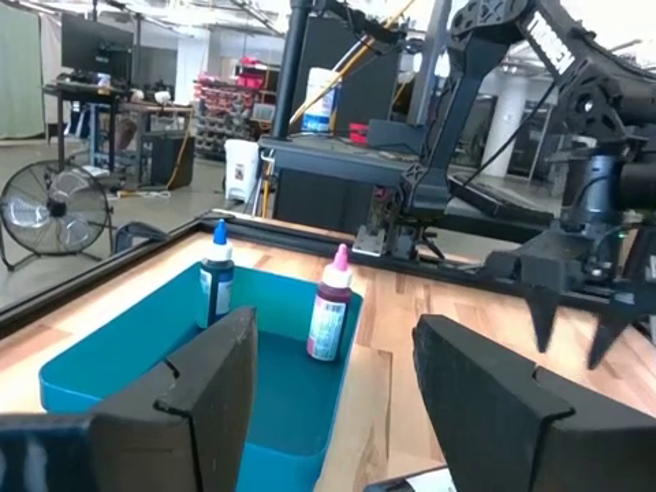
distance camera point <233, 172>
Looks like 11 feet.
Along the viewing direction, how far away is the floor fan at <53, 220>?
7 feet from the camera.
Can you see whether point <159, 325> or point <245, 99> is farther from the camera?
point <245, 99>
